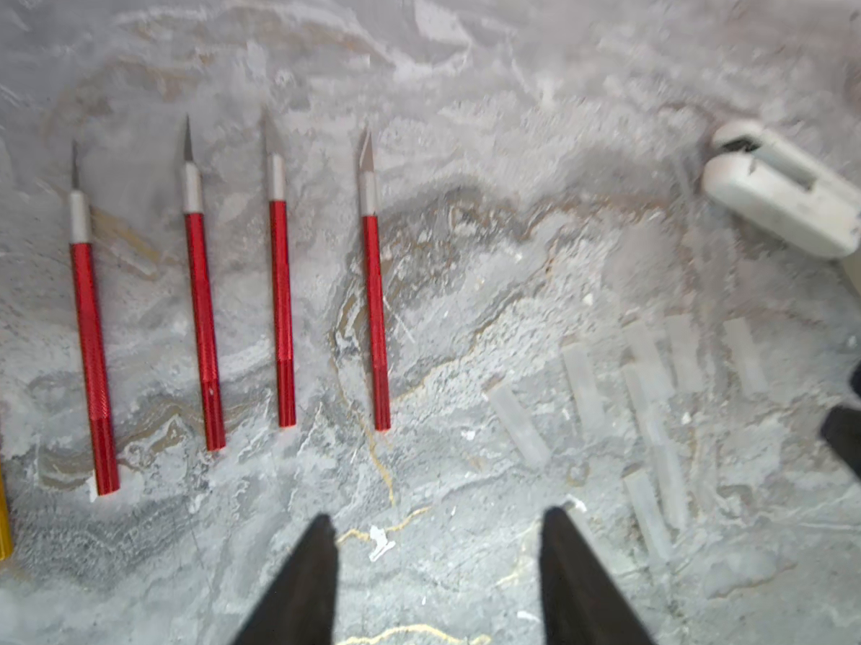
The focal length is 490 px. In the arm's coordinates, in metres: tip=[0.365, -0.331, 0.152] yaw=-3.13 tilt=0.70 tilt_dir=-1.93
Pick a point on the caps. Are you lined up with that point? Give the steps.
Caps: pixel (582, 382)
Spot straight below the gripper: (352, 427)
Gap right in the image ≈ 0.118 m
Gap up in the image ≈ 0.017 m
Image right, in the arm's axes = (cos(yaw), sin(yaw)) = (cos(-3.13), sin(-3.13)) = (-1.000, -0.012)
Image up, in the arm's axes = (-sin(yaw), cos(yaw)) = (0.012, -1.000)
Move = gap right * image right + gap up * image up = 0.118 * (-1.000, -0.012) + 0.017 * (0.012, -1.000) = (-0.118, -0.018) m
Goal = tip + move = (0.365, -0.331) + (-0.118, -0.018) = (0.247, -0.349) m
Distance to move = sqrt((-0.118)^2 + (-0.018)^2) = 0.119 m
Lined up (within 0.02 m)? 0.119 >= 0.02, so no
